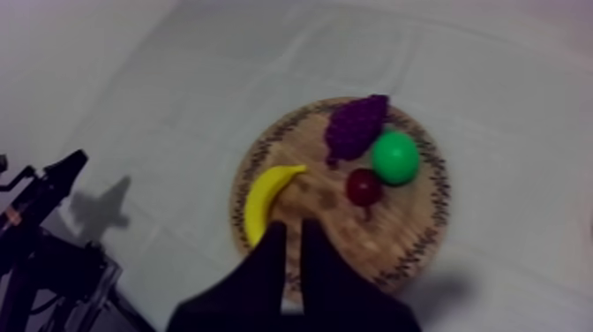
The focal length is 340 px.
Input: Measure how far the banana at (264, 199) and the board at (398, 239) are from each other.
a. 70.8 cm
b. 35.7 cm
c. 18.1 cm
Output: c. 18.1 cm
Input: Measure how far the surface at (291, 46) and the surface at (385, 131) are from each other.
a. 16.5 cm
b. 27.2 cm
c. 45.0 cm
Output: b. 27.2 cm
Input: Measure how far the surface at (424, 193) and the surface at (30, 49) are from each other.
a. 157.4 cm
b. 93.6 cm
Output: b. 93.6 cm
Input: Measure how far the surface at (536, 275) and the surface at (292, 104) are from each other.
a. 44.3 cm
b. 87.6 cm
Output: a. 44.3 cm
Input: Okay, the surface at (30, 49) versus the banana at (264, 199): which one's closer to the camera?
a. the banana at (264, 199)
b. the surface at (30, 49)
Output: a. the banana at (264, 199)
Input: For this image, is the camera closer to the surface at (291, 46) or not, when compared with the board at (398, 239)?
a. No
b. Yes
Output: a. No
